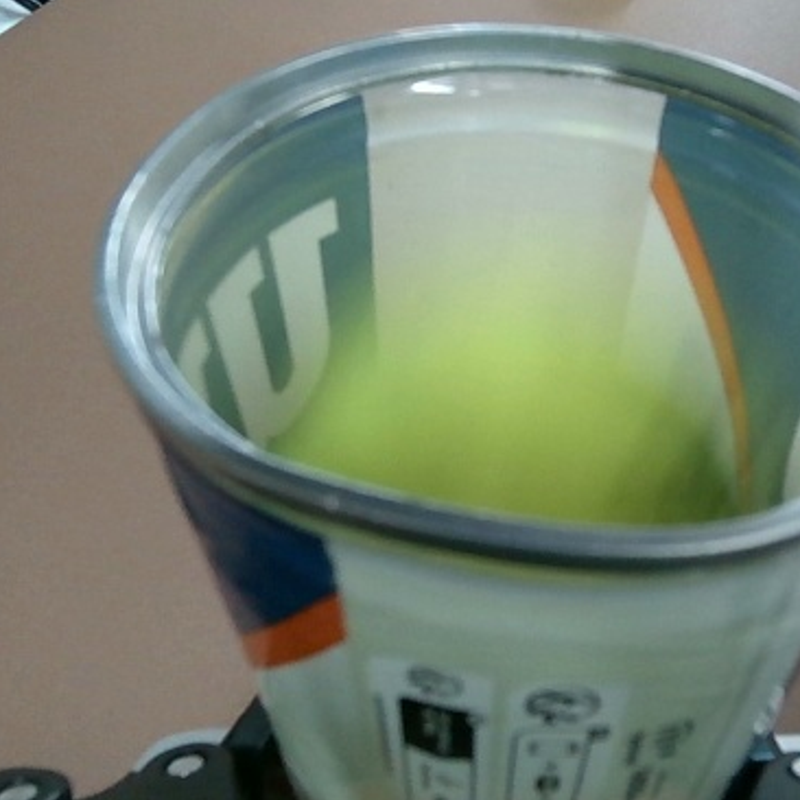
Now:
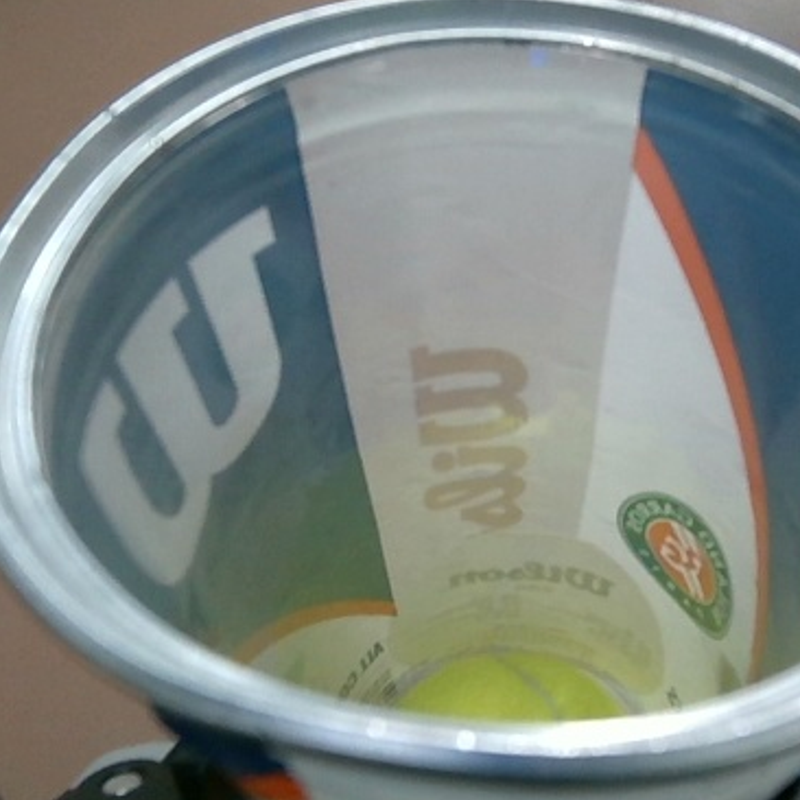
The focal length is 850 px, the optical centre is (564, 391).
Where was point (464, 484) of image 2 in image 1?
hidden
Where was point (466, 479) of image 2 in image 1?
moved
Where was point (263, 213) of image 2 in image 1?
moved
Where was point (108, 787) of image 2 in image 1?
on the gripper
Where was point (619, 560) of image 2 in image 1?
hidden
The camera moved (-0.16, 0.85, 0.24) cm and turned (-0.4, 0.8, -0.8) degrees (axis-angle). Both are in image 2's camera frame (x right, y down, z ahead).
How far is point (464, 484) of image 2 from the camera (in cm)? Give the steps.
In image 1: hidden, so can't triangulate
Depth by eye ≈ 19.1 cm
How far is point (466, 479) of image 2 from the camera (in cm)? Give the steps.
In image 1: it moved, so can't triangulate
Depth by eye ≈ 19.0 cm
